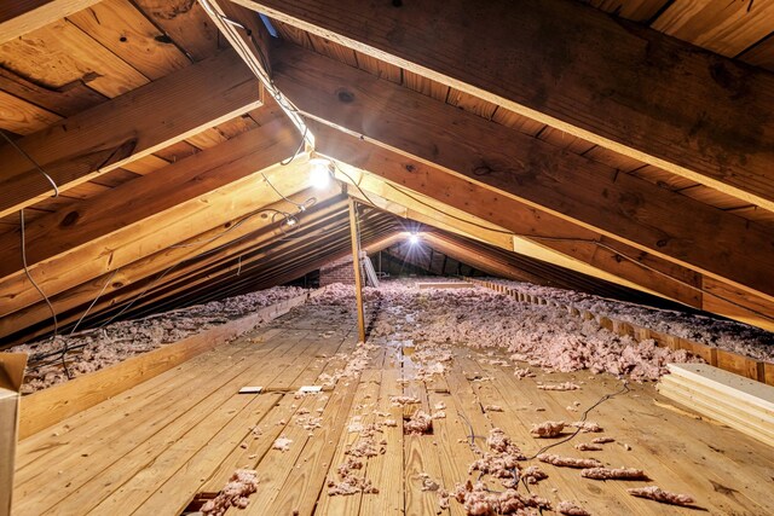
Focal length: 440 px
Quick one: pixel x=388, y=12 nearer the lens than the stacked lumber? yes
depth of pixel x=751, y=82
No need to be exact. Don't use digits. one hundred seven centimetres
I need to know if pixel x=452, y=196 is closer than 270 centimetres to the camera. yes
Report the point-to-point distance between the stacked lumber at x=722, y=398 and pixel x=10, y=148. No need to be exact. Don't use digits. two hundred ninety-seven centimetres
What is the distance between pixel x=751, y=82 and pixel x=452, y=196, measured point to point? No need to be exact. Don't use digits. one hundred twenty centimetres
